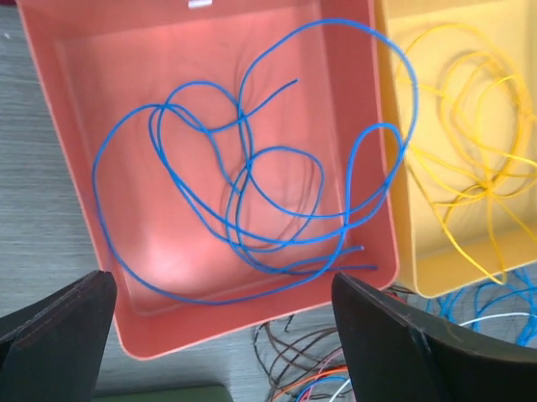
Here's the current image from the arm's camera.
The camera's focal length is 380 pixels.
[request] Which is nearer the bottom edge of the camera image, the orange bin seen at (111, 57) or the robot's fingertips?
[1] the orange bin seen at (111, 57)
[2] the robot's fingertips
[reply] [2]
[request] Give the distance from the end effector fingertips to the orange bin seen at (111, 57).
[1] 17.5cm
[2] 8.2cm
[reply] [1]
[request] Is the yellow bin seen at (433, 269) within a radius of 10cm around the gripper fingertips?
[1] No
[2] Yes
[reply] [1]
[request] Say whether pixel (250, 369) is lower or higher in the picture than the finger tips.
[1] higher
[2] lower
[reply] [2]
